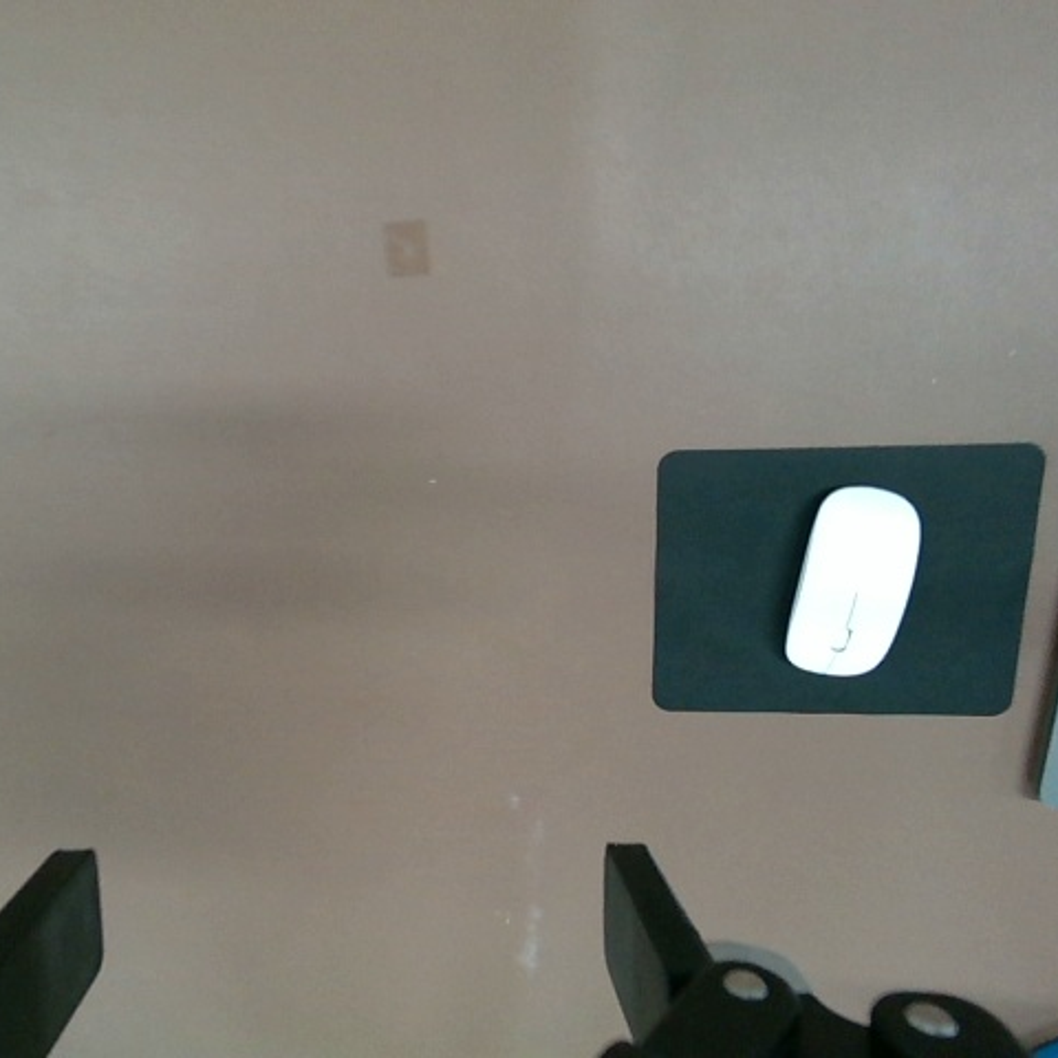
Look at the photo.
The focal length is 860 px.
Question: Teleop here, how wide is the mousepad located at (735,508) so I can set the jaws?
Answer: 20.6 cm

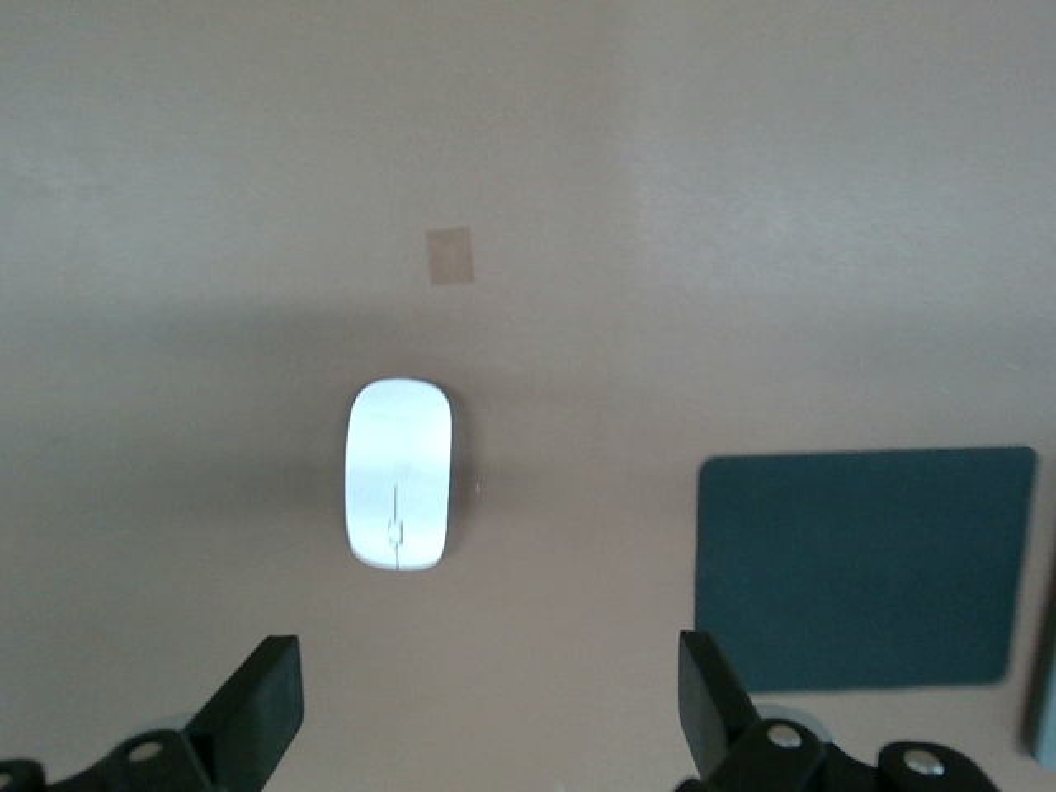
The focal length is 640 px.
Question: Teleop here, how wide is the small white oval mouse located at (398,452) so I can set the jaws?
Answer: 6.1 cm

